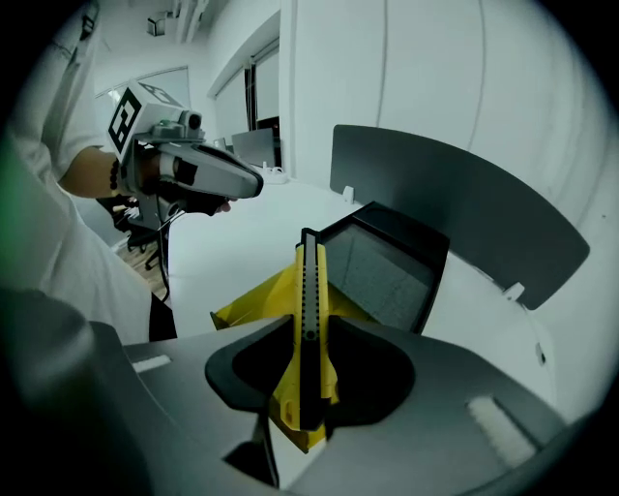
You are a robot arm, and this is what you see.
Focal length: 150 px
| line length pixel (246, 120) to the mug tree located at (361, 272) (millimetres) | Not visible. |
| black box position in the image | (387, 263) |
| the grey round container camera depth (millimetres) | Can't see any grey round container. |
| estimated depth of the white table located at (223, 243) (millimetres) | 337 |
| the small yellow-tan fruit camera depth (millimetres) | Can't see any small yellow-tan fruit. |
